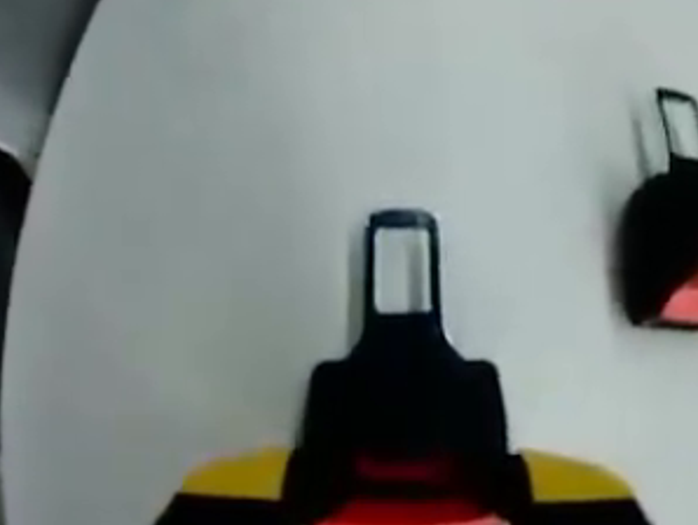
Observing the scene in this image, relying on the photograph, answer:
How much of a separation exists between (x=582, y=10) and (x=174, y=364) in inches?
8.02

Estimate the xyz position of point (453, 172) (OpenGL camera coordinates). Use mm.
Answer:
(33, 28, -152)

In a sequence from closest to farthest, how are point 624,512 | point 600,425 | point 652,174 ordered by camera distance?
point 624,512, point 600,425, point 652,174

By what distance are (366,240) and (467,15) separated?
0.331ft

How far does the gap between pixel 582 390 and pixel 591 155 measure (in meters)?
0.079

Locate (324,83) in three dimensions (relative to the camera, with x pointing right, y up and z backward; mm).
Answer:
(-9, 62, -165)

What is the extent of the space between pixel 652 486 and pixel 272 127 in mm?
170

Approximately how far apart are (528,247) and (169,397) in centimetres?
11.7

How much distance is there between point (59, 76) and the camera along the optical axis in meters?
0.183

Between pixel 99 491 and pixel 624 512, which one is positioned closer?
pixel 624 512

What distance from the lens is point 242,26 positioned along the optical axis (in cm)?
17.5

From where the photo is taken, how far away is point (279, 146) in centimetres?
15.8

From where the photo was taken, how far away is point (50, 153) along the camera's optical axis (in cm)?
16.4

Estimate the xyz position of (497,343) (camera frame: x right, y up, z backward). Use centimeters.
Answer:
(4.2, -2.4, -13.7)

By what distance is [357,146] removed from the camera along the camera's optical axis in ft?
0.514

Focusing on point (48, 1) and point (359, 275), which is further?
point (48, 1)

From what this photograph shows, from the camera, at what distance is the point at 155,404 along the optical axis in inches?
5.37

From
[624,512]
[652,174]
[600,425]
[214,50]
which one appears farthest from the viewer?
[214,50]

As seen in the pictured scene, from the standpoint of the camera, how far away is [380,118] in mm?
159

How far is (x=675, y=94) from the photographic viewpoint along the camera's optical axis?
15.0 centimetres

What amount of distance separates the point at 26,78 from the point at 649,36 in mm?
264

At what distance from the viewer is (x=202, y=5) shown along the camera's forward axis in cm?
18.0

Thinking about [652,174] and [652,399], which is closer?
[652,399]
